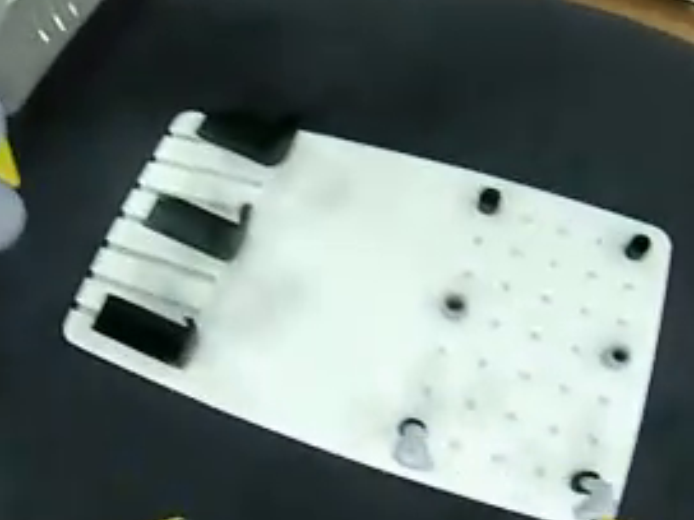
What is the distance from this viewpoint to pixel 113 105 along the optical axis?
358 millimetres

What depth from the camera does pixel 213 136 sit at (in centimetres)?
28.7

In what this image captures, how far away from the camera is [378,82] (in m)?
0.325

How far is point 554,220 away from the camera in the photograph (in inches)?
10.27

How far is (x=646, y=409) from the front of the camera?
21.9 centimetres

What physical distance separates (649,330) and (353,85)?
22.3 centimetres

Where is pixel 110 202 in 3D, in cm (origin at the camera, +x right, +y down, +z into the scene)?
(-14.8, -4.0, 31.7)

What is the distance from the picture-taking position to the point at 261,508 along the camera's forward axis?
226mm

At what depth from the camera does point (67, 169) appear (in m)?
0.339

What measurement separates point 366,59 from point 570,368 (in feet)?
0.750

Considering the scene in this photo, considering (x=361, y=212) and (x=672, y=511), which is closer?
(x=672, y=511)

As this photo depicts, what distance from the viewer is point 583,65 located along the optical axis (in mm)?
314

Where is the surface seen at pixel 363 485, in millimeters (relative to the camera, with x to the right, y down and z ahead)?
(6, 99, 224)

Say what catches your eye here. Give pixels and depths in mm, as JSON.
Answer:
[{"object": "board", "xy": [315, 271], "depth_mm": 266}]

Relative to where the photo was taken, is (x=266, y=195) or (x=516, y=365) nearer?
(x=516, y=365)

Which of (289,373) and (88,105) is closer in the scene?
(289,373)

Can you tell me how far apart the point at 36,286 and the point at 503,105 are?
0.998ft

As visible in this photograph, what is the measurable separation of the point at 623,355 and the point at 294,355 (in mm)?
153
